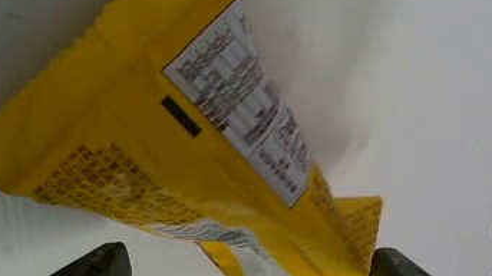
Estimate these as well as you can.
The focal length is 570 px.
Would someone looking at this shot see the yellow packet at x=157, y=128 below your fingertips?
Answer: No.
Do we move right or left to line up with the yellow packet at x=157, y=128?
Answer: Should be left.
